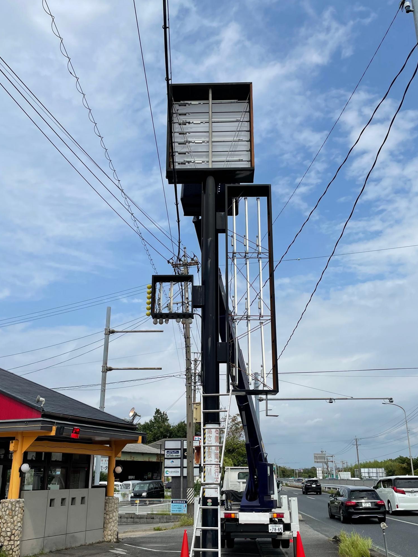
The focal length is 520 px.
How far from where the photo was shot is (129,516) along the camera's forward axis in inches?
1020

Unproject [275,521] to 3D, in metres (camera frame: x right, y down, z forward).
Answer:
(1.58, 5.79, 12.04)

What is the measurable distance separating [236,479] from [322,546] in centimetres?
453

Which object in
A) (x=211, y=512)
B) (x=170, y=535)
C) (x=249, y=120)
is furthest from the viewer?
(x=170, y=535)

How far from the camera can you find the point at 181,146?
11.0 meters

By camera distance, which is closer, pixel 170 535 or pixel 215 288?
pixel 215 288

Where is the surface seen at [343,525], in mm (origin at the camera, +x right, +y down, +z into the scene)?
(5661, 10362, 21168)

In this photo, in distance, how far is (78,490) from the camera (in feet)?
47.4

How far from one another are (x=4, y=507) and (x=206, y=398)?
6.09 m

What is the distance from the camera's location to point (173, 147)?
11.0 meters

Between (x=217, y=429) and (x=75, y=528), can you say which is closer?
(x=217, y=429)

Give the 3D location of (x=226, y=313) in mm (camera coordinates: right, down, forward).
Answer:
(358, 719, 10512)

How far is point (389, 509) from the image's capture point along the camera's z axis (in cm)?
2449

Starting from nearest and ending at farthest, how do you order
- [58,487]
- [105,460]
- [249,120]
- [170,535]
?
[249,120]
[58,487]
[170,535]
[105,460]

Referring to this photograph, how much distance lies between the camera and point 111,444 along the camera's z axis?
1591cm

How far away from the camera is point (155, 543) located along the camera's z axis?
16.2 metres

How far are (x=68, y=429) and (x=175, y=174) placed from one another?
632 cm

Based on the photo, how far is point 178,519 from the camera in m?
24.9

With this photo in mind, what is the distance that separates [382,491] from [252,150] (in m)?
21.2

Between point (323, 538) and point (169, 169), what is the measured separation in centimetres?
1280

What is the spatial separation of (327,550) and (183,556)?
4.23 metres

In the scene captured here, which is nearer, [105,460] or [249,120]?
[249,120]

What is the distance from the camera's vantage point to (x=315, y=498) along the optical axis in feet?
139
